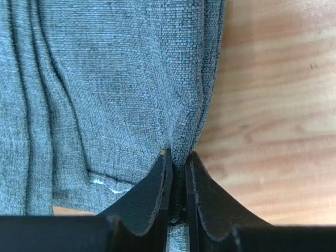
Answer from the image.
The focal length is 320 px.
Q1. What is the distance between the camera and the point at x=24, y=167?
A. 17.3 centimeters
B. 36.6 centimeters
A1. A.

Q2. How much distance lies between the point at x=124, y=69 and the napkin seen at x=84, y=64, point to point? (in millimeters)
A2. 20 millimeters

